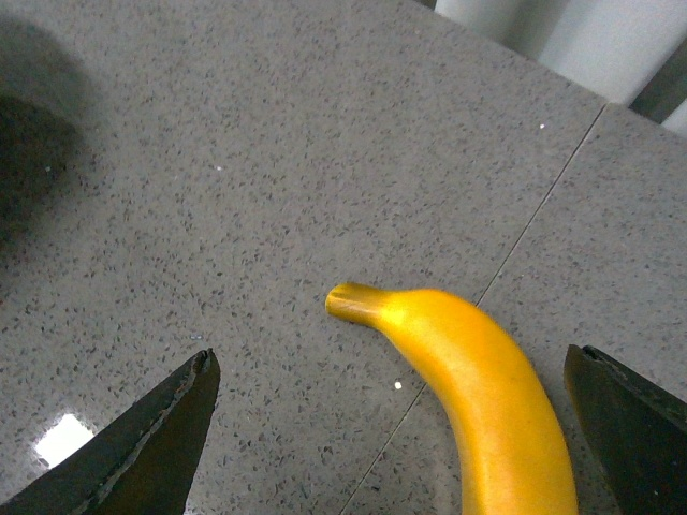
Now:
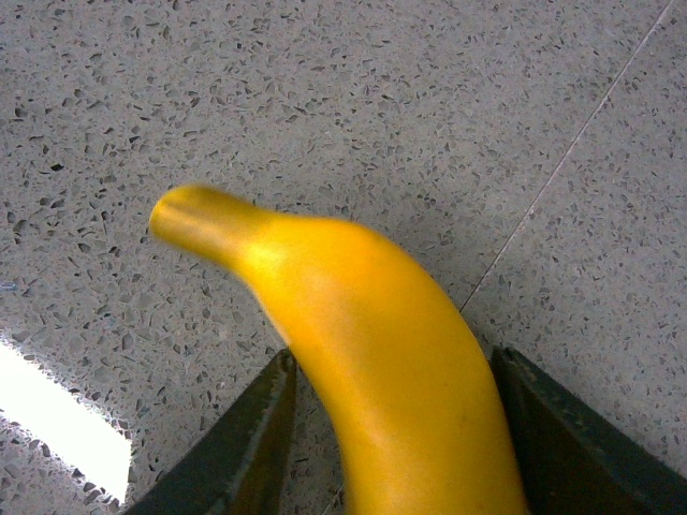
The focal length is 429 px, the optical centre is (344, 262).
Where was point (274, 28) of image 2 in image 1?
[327, 185]
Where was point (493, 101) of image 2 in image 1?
[467, 207]
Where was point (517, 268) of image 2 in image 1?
[492, 310]
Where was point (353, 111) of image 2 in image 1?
[376, 225]
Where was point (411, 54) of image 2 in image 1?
[410, 187]
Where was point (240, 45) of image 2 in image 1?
[308, 197]
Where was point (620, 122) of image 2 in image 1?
[562, 209]
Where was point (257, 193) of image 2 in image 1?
[322, 278]
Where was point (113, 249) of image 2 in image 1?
[246, 315]
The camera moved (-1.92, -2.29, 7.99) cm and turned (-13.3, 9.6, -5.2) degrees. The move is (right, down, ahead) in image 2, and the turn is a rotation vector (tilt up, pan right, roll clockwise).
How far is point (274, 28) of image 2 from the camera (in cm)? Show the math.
Same point in image 1: (327, 185)
Lens distortion: small
Without the rotation = (327, 185) rotated by (13.3, -9.6, 5.2) degrees = (262, 68)
Parallax in y = 68 - 28 = 40 px
Pixels from centre = 68 - 262 = -194 px
Depth = (focal length · move down - pixels from centre · move ahead) / parallax = (429 · (-2.29) - (-194) · 7.99) / 40 = (-982.41 - (-1550.06)) / 40 = 567.65 / 40 = 14.2 cm
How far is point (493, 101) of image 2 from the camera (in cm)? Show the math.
Same point in image 1: (467, 207)
Lens distortion: small
Without the rotation = (467, 207) rotated by (13.3, -9.6, 5.2) degrees = (406, 113)
Parallax in x = 406 - 493 = -87 px
Pixels from centre = 406 - 344 = 62 px
Depth = (focal length · move right - pixels from centre · move ahead) / parallax = (429 · (-1.92) - 62 · 7.99) / (-87) = (-823.68 - 495.38) / (-87) = -1319.06 / (-87) = 15.2 cm
